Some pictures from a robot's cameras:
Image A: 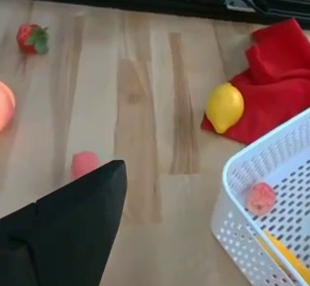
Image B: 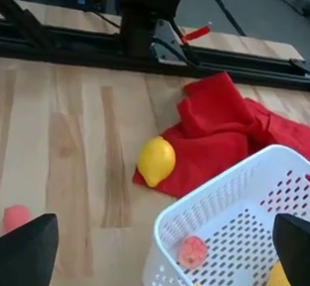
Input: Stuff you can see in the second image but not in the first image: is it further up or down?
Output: Up.
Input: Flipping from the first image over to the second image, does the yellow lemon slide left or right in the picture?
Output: Left.
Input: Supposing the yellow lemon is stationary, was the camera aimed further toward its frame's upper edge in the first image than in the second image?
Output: No.
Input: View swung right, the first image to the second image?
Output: Yes.
